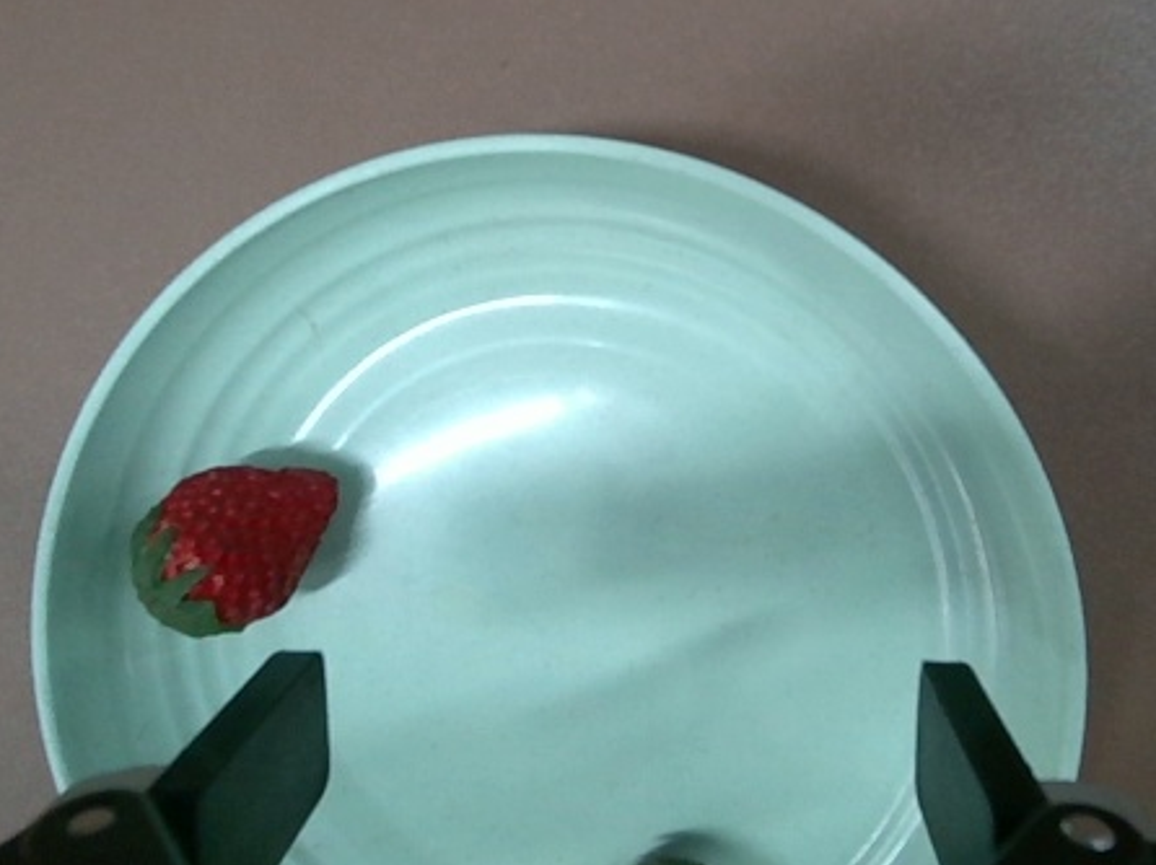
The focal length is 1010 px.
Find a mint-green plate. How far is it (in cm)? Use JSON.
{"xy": [682, 470], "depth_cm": 20.2}
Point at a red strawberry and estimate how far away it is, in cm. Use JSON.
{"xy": [221, 552], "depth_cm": 18.5}
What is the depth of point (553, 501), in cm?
20.6
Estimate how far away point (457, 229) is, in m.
0.19
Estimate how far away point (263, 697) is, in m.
0.13
